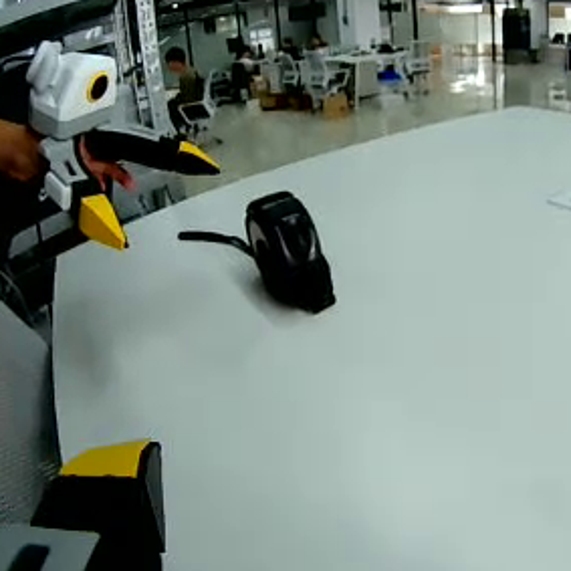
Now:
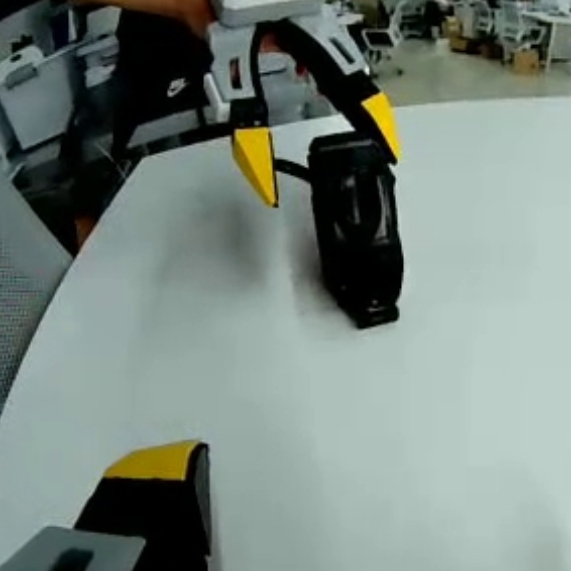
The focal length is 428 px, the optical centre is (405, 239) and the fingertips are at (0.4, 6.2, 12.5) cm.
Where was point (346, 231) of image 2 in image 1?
[294, 255]
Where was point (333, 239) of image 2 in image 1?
[284, 263]
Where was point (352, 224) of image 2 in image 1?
[298, 250]
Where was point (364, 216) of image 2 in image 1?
[305, 242]
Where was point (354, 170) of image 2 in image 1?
[293, 213]
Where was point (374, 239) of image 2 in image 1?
[309, 256]
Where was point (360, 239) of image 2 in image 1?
[302, 258]
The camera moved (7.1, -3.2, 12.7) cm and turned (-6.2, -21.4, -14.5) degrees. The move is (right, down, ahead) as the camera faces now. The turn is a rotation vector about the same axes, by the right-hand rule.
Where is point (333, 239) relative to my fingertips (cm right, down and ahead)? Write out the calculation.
In image 1: (284, 263)
Lens distortion: small
Without the rotation = (284, 263) rotated by (6.2, 21.4, 14.5) degrees = (449, 206)
Disparity in x = 449 − 333 = 116 px
Pixels from centre = 449 − 405 = 44 px
Depth = (focal length × move right − pixels from centre × move ahead) / disparity = (428 × 7.1 − 44 × 12.7) / 116 = (3038.8 − 558.8) / 116 = 2480 / 116 = 21.4 cm
Right of the camera = (x − centre x) × depth / focal length = (333 − 405) × 21.4 / 428 = -3.6 cm
Down from the camera = (y − centre y) × depth / focal length = (239 − 239) × 21.4 / 428 = 0.0 cm
From the fingertips = (right, down, depth) − fingertips = (-3.6, 0.0, 21.4) − (0.4, 6.2, 12.5) = (-4.0, -6.2, 8.9) cm
Between the fingers? no
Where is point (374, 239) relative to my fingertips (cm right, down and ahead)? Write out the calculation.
In image 1: (309, 256)
Lens distortion: small
Without the rotation = (309, 256) rotated by (6.2, 21.4, 14.5) degrees = (474, 206)
Disparity in x = 474 − 374 = 100 px
Pixels from centre = 474 − 405 = 69 px
Depth = (focal length × move right − pixels from centre × move ahead) / disparity = (428 × 7.1 − 69 × 12.7) / 100 = (3038.8 − 876.3) / 100 = 2162.5 / 100 = 21.6 cm
Right of the camera = (x − centre x) × depth / focal length = (374 − 405) × 21.6 / 428 = -1.6 cm
Down from the camera = (y − centre y) × depth / focal length = (239 − 239) × 21.6 / 428 = 0.0 cm
From the fingertips = (right, down, depth) − fingertips = (-1.6, 0.0, 21.6) − (0.4, 6.2, 12.5) = (-2.0, -6.2, 9.1) cm
Between the fingers? no
